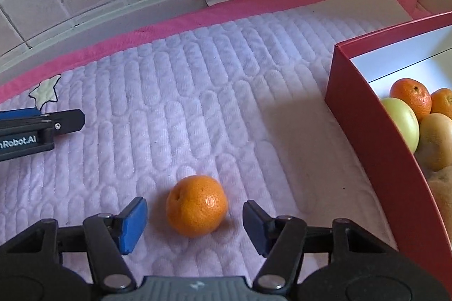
[INFO] camera range to the orange at (197,202): 5.9 inches.
[INFO] the orange at (197,202) width: 1.5 inches.
